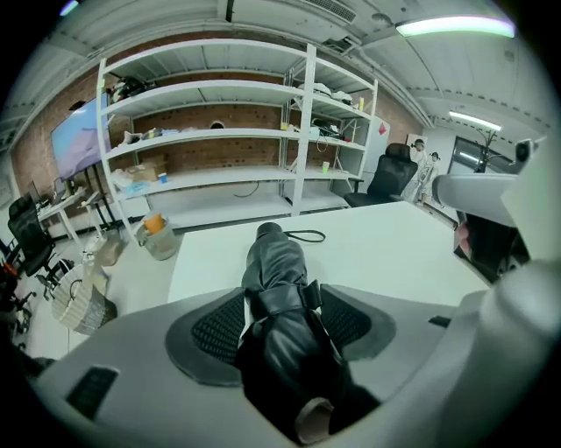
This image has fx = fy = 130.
Operator: Say which is nearer to the lens: the spot at (389, 263) or the spot at (200, 190).
Robot: spot at (389, 263)
Operator: Work out how far the spot at (173, 174) is from the camera's viewpoint. (Unit: cm) Round it.
Robot: 125
Operator: What distance is the spot at (339, 178) from the camera at (cm)? Round it.
Robot: 151
